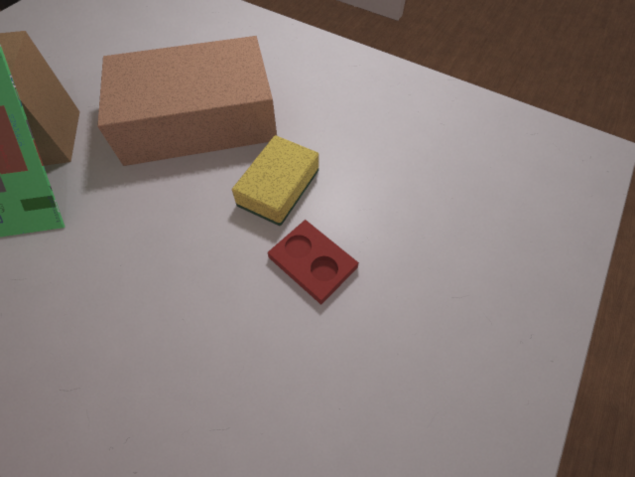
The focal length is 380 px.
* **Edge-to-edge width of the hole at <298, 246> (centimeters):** 3.1 centimetres
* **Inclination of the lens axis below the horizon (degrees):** 60°
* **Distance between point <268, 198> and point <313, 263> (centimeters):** 9.1 centimetres
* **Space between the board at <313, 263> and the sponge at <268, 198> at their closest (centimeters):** 2.0 centimetres
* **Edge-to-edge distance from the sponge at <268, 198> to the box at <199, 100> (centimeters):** 2.2 centimetres
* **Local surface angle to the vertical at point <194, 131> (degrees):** 0°
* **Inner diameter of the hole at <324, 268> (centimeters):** 3.1 centimetres
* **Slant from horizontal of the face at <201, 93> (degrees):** 0°
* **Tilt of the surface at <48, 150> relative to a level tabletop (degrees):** 90°
